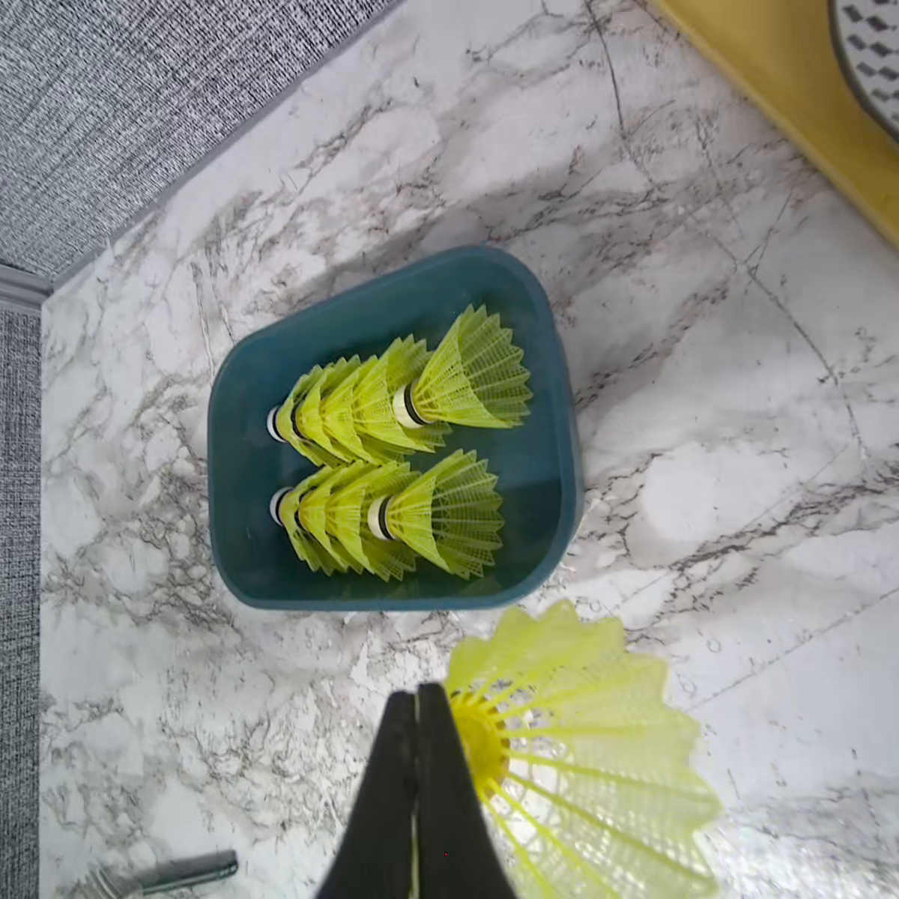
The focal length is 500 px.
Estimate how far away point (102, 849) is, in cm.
49.3
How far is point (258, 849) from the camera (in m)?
0.38
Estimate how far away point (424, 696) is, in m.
0.09
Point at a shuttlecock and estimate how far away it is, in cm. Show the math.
Location: (443, 516)
Endpoints: (421, 555), (472, 452)
Span in the image = √((472 − 421)² + (555 − 452)²) = 115 px
True span ≈ 6.0 cm
Depth = focal length × true span ÷ span in the image = 500 × 6.0 ÷ 115 = 26.1 cm
